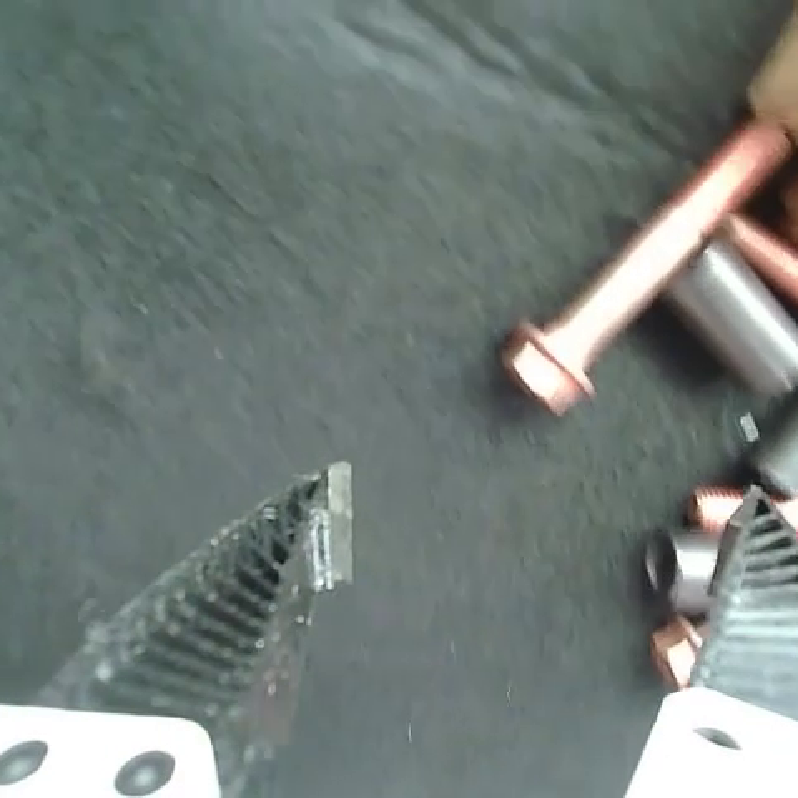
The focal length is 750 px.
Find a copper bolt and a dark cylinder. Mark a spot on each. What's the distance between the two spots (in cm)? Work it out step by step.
Copper bolt: pixel (547, 358), depth ≈ 14.4 cm
Dark cylinder: pixel (725, 303), depth ≈ 15.1 cm
Difference across the image ≈ 3.8 cm
Depth difference = 15.1 - 14.4 = 0.7 cm
Distance = √(difference across the image² + depth difference²) = √(3.8² + 0.7²) = 3.9 cm
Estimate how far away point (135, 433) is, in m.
0.153
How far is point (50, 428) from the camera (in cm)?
15.1
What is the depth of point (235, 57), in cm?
14.1
